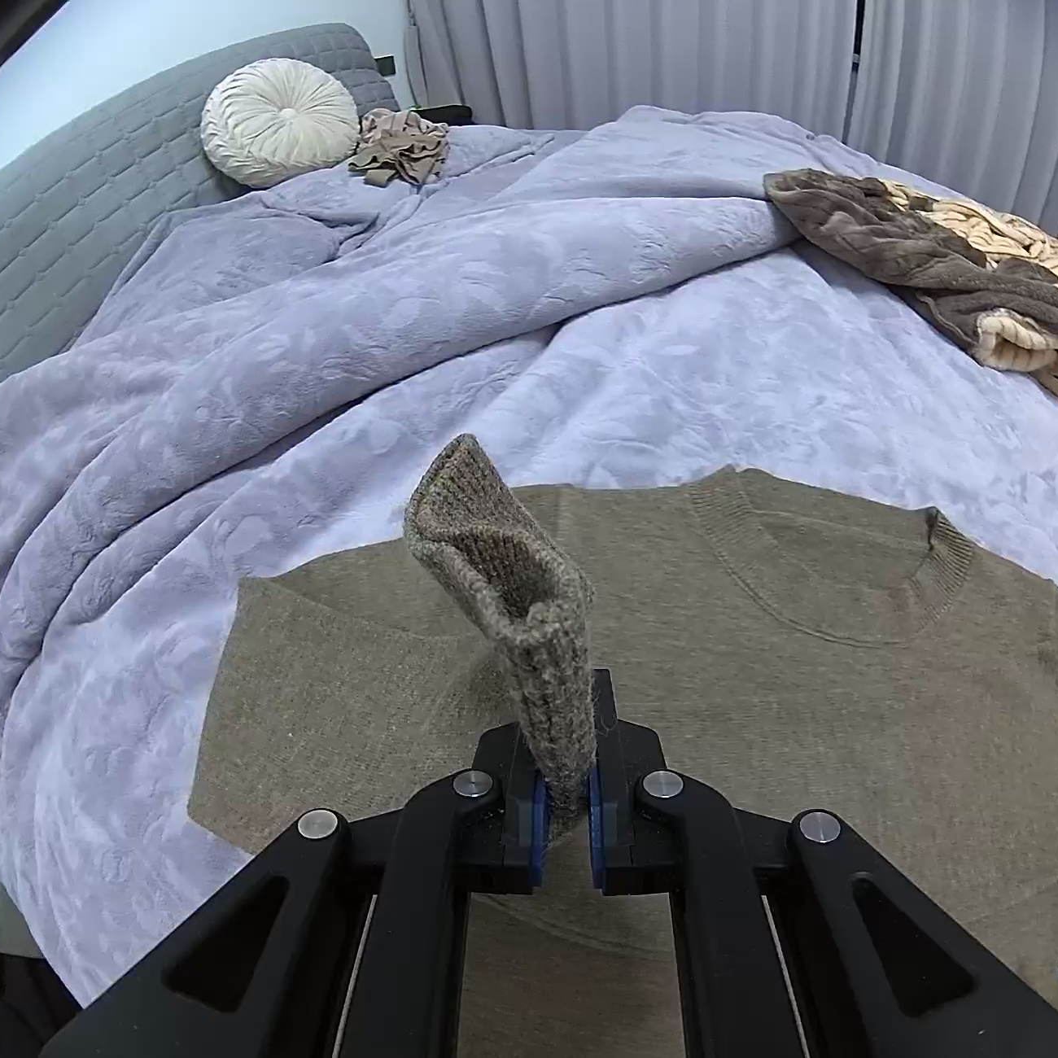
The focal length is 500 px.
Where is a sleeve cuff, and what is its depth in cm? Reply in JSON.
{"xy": [498, 561], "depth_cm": 8.4}
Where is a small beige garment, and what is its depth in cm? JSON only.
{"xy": [399, 150], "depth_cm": 65.8}
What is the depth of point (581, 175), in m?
0.556
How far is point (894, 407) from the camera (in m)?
0.311
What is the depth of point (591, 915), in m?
0.171
